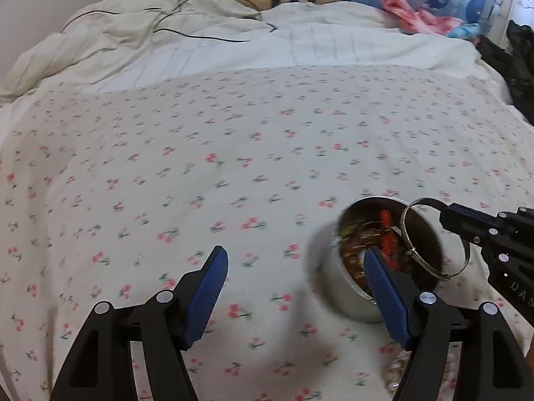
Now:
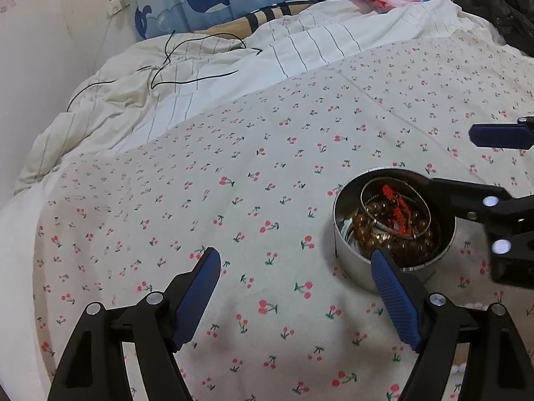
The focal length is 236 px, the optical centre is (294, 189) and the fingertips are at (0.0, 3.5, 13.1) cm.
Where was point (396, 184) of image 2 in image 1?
[394, 217]
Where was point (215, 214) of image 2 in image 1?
[194, 193]
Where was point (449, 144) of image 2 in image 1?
[443, 187]
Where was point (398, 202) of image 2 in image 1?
[393, 235]
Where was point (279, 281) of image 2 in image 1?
[256, 287]
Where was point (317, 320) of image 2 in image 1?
[290, 335]
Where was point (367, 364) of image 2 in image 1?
[333, 385]
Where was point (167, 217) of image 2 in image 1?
[138, 182]
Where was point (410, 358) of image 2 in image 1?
[375, 383]
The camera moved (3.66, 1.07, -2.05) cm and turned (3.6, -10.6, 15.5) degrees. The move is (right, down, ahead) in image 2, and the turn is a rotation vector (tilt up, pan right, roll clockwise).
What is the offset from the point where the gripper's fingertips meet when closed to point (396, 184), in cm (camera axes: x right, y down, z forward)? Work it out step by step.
In image 1: (394, 217)
Lens distortion: small
Without the rotation = (394, 217) rotated by (-3.6, 10.6, -15.5) degrees = (458, 198)
Parallax in x = 458 - 396 = 62 px
Pixels from centre = 458 - 294 = 164 px
Depth = (focal length · move right - pixels from centre · move ahead) / parallax = (236 · 3.66 - 164 · (-2.05)) / 62 = (863.76 - (-336.2)) / 62 = 1199.96 / 62 = 19.4 cm
Right of the camera ≈ 9.1 cm
Down from the camera ≈ -0.4 cm
Offset = (right, down, depth) - fingertips = (9.1, -0.4, 19.4) - (0.0, 3.5, 13.1) = (9.1, -3.9, 6.3) cm
Would closing now pinch that exact spot? no
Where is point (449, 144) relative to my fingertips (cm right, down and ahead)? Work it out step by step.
In image 1: (443, 187)
Lens distortion: large, but it has little effect on this depth
Without the rotation = (443, 187) rotated by (-3.6, 10.6, -15.5) degrees = (506, 150)
Parallax in x = 506 - 449 = 57 px
Pixels from centre = 506 - 294 = 212 px
Depth = (focal length · move right - pixels from centre · move ahead) / parallax = (236 · 3.66 - 212 · (-2.05)) / 57 = (863.76 - (-434.6)) / 57 = 1298.36 / 57 = 22.8 cm
Right of the camera ≈ 18.2 cm
Down from the camera ≈ -5.2 cm
Offset = (right, down, depth) - fingertips = (18.2, -5.2, 22.8) - (0.0, 3.5, 13.1) = (18.2, -8.7, 9.7) cm
Would closing now pinch that exact spot? no
